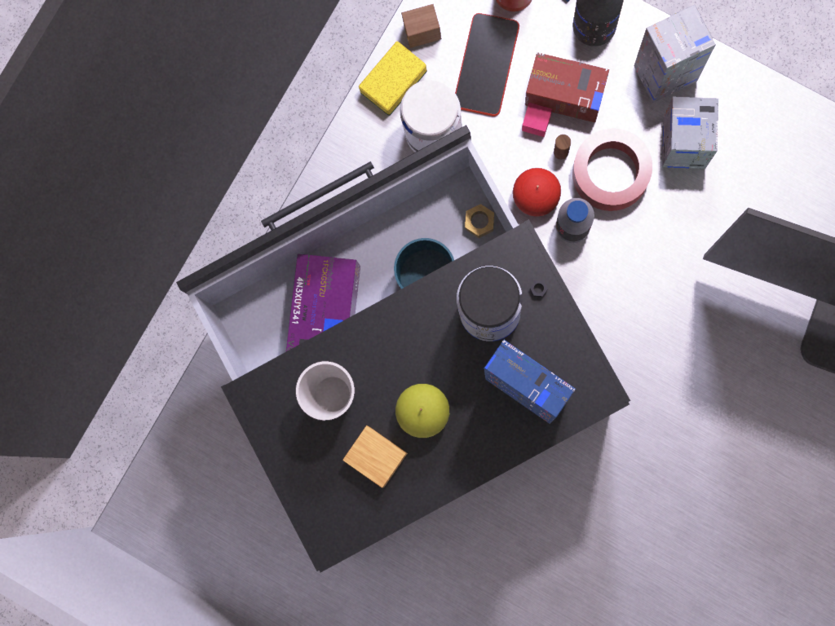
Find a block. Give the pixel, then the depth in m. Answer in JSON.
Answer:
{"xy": [421, 25], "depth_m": 2.104}

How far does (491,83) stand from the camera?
2.14 m

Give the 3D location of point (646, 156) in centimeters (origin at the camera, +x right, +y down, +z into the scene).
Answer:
(33.5, -23.0, 207.3)

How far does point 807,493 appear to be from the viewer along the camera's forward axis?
205.3 cm

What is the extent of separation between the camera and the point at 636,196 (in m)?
2.07

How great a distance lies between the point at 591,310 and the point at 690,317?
14.5 centimetres

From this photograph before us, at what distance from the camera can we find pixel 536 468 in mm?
2079

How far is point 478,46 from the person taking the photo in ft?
7.04

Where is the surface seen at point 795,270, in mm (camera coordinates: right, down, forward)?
(500, -57, 1873)

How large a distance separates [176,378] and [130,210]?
1.733 ft

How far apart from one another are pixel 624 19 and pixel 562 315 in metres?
0.60

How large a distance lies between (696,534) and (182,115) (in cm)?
107.5

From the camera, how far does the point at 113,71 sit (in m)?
2.00

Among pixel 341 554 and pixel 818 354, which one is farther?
pixel 818 354

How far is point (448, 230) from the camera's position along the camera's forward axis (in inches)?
76.98

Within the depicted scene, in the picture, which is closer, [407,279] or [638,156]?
[407,279]

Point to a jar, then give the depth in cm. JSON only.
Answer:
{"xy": [429, 113], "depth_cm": 199.6}

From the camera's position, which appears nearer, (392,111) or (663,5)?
(392,111)

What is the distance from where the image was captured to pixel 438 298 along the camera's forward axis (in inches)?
70.37
